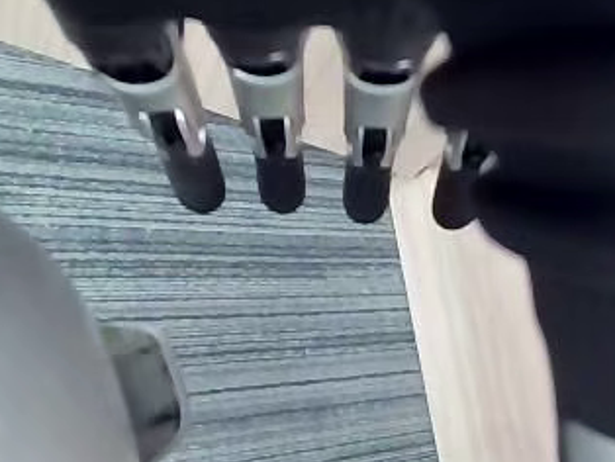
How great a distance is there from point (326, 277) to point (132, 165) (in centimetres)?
18.1

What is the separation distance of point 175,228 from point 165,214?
0.042ft

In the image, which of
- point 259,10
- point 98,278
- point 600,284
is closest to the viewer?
point 600,284

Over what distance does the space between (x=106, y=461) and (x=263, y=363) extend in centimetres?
41.5

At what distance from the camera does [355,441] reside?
18.87 inches

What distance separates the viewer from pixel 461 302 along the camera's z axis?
514 mm

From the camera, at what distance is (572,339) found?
0.05 metres

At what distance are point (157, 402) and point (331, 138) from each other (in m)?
0.42

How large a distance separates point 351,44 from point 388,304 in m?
0.48

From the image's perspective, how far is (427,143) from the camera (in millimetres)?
496

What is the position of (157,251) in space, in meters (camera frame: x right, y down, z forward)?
(-0.116, 0.018, 0.479)

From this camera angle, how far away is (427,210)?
54.2 cm

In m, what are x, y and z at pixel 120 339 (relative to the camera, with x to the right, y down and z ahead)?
(-0.029, 0.017, 0.093)

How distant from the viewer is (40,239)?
0.45 m

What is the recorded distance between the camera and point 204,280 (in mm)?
484

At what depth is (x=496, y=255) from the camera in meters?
0.54

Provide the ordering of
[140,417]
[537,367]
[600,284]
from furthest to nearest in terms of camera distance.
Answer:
[537,367] > [140,417] > [600,284]

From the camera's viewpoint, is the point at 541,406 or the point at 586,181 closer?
the point at 586,181

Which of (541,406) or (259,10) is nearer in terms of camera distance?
(259,10)

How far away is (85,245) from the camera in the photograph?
18.06 inches

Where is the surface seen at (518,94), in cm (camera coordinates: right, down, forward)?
(1.6, -1.0, 4.7)

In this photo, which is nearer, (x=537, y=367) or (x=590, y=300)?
(x=590, y=300)

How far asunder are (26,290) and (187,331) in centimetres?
41.0
